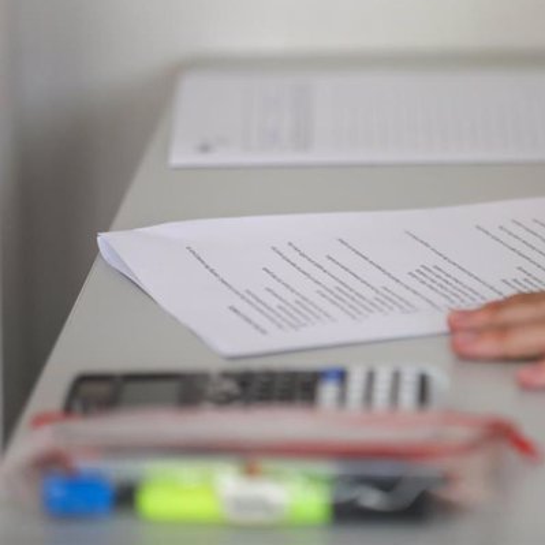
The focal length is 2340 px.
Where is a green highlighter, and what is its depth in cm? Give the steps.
Pixel: (234, 496)
Endpoints: (134, 495), (331, 500)
Apparent size = sqrt((331 - 134)**2 + (500 - 495)**2) = 197 px
Real size ~ 7.5 cm
Depth = focal length * real size / apparent size = 2340 * 7.5 / 197 = 89.1 cm
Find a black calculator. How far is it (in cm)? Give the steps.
Pixel: (262, 389)
Endpoints: (68, 392), (443, 387)
Apparent size = sqrt((443 - 68)**2 + (392 - 387)**2) = 375 px
Real size ~ 15.3 cm
Depth = focal length * real size / apparent size = 2340 * 15.3 / 375 = 95.5 cm
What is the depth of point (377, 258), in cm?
113.4
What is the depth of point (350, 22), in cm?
161.3
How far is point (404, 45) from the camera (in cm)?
162.2
